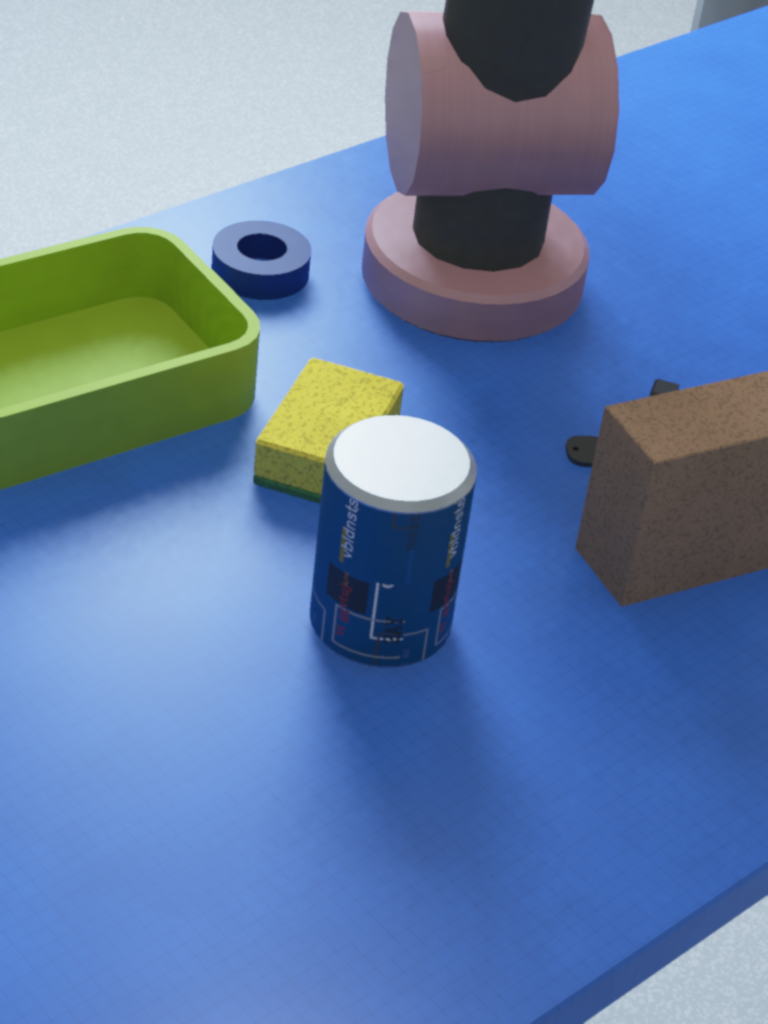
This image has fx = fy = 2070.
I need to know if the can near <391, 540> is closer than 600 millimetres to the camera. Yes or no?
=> no
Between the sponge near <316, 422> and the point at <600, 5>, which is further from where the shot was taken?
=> the point at <600, 5>
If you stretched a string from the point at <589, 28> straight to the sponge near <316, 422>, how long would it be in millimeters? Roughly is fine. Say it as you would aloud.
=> two hundred ninety-three millimetres
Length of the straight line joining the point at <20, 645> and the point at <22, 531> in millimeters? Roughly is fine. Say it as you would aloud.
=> eighty-eight millimetres
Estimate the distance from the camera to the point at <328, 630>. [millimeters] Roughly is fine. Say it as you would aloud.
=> one thousand forty millimetres
